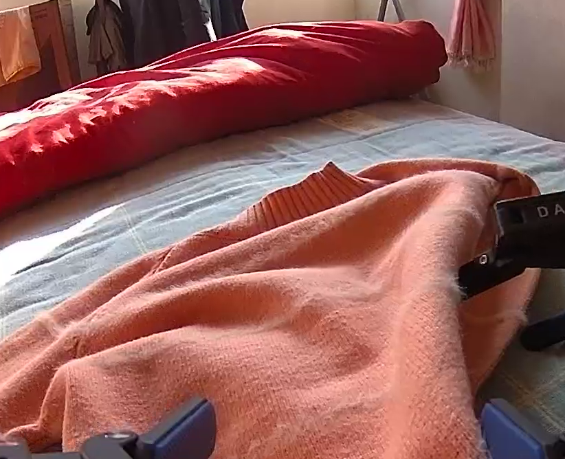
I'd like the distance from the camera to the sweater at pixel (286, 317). 11.0 inches.
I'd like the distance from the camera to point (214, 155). 29.3 inches.
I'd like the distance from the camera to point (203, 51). 40.7 inches.
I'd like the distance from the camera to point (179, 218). 21.7 inches.
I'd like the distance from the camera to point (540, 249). 8.8 inches.
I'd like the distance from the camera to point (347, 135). 30.0 inches.
